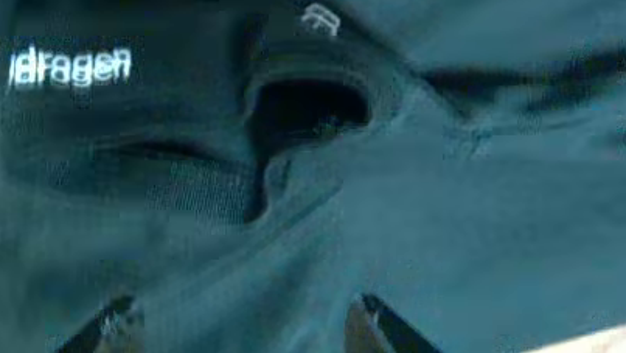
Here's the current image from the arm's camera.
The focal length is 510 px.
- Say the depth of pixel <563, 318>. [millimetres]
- 233mm
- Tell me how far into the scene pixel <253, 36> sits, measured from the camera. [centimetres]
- 17.9cm
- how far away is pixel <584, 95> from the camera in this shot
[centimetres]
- 21.6cm
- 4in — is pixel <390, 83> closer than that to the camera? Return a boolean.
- False
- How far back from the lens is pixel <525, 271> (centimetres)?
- 22.2cm
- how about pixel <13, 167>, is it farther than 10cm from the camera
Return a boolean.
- True
